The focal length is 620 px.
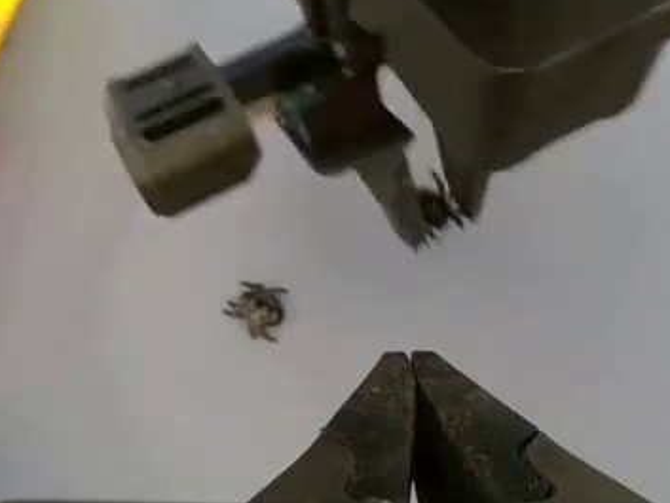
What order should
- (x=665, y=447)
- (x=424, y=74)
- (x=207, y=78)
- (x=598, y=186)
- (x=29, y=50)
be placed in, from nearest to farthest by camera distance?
(x=424, y=74), (x=207, y=78), (x=665, y=447), (x=598, y=186), (x=29, y=50)

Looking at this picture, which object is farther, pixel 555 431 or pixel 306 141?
pixel 555 431

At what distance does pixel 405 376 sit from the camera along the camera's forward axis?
9.1cm

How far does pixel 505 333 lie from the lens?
0.272m

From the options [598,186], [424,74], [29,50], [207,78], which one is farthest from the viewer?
[29,50]

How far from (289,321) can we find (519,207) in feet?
0.396

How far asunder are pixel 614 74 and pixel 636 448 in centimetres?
18.7

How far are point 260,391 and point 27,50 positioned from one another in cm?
24.0

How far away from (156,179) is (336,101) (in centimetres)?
5.3

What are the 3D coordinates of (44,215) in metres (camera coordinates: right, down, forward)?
(-0.149, -0.018, 0.315)

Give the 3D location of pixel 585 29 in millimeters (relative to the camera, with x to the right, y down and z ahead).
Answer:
(44, -39, 110)

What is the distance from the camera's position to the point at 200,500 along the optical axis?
26.0 centimetres

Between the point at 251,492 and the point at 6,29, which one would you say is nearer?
the point at 251,492

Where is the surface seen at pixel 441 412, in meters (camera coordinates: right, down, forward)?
(0.014, 0.021, 0.079)

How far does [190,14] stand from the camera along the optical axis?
1.144 ft

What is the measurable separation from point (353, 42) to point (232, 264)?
0.536 feet

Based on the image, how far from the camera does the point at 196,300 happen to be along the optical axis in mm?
292

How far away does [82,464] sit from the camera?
0.270 meters

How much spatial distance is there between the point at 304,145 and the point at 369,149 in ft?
0.063

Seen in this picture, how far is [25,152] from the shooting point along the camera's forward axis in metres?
0.328

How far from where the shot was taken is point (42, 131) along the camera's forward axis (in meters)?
0.332

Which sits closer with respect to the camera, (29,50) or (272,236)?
(272,236)

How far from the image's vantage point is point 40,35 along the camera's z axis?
35.4 cm
